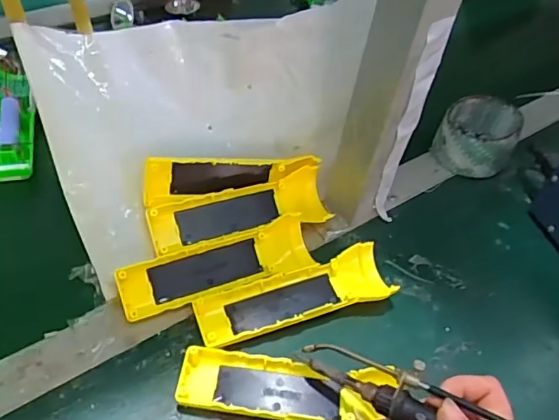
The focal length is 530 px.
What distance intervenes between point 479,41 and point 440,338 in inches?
44.65

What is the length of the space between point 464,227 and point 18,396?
1.498 feet

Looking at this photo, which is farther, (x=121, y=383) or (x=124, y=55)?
(x=124, y=55)

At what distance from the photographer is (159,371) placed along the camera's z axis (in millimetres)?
400

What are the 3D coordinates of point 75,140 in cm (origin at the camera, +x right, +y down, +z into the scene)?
(-16.3, -5.6, 42.7)

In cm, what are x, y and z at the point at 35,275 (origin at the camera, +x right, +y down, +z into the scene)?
(-21.0, 5.6, 45.7)

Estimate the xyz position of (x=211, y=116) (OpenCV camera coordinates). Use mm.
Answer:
(-63, -87, 498)

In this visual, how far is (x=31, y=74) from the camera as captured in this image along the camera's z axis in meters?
0.407

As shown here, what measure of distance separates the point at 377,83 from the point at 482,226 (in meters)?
0.248

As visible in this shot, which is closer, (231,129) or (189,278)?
(189,278)

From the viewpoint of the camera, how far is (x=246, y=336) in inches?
16.19

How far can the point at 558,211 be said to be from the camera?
1.788ft

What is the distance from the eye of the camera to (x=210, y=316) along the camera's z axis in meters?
0.431

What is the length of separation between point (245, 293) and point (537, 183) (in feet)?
1.228

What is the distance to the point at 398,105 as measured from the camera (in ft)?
1.344

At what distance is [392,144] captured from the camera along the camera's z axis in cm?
44.4

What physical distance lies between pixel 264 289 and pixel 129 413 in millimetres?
140

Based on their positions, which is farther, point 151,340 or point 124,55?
point 124,55

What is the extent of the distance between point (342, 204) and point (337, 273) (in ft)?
0.245

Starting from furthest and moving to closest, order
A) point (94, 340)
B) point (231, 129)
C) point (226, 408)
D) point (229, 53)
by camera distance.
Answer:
point (231, 129) → point (229, 53) → point (94, 340) → point (226, 408)

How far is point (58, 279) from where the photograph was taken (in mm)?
458

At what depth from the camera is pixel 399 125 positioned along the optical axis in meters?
0.431

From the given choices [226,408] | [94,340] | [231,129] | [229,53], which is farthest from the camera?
[231,129]
